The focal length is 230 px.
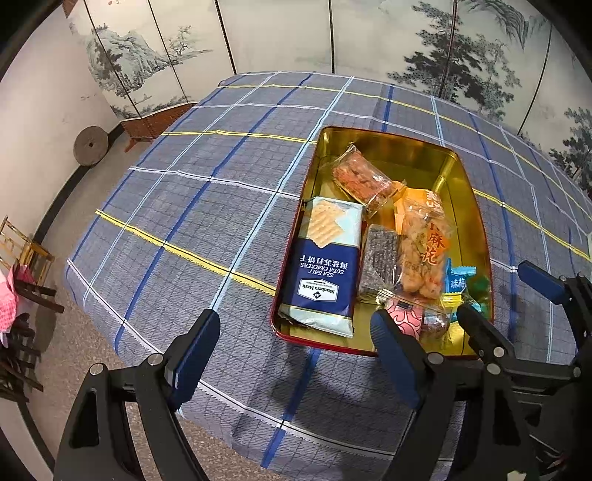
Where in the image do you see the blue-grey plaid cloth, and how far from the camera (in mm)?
[185,207], 272 mm

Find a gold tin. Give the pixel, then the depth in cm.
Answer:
[385,148], 25.0 cm

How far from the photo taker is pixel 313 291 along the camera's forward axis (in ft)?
0.562

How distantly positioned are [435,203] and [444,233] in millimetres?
45

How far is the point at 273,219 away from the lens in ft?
0.808

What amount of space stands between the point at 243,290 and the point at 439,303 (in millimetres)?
176

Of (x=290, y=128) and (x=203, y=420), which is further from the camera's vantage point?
(x=290, y=128)

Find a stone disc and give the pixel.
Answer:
[91,145]

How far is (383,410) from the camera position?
0.146 metres

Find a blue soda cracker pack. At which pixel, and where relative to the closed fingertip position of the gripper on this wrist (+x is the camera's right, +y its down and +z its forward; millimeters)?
(326, 263), offset (25, -25, 51)

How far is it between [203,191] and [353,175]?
0.633 ft

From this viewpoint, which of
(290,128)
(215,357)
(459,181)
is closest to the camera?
(215,357)

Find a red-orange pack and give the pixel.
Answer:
(363, 178)

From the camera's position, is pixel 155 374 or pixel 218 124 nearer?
pixel 155 374

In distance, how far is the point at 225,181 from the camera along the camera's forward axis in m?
0.285

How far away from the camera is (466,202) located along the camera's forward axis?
0.194 m

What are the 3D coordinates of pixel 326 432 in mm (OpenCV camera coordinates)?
(26, 150, 142)

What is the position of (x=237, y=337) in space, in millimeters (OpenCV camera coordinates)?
(-52, 78, 190)

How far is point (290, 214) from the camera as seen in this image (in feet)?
0.811

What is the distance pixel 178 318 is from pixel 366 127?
373 mm

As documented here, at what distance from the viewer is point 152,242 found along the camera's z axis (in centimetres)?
25.1

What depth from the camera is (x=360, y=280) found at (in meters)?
0.169
